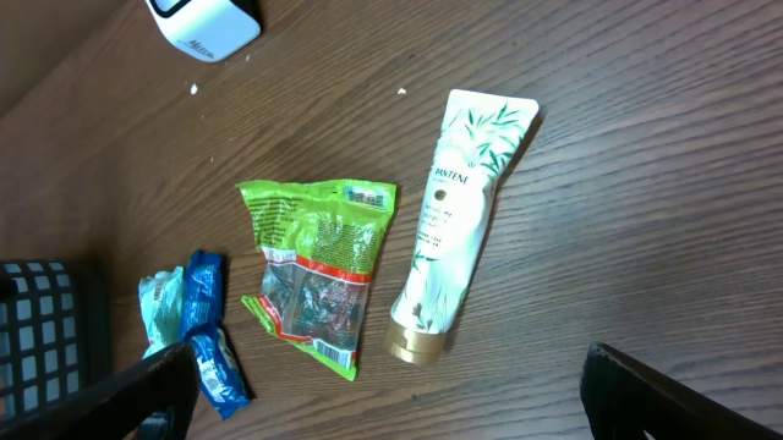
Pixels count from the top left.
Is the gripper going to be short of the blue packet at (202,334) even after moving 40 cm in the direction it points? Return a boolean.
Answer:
False
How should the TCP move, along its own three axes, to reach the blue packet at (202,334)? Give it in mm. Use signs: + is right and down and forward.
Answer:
(-208, 228, 272)
